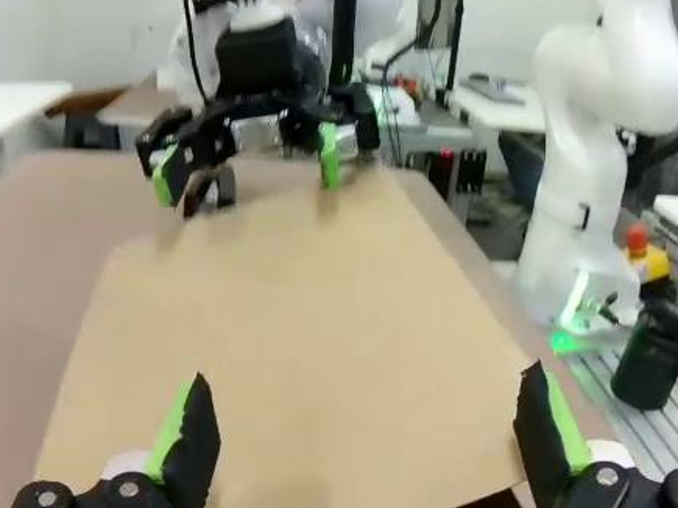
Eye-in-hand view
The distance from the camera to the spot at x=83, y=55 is 273 cm.
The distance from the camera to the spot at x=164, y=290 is 29 cm.
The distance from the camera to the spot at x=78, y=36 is 268 cm.
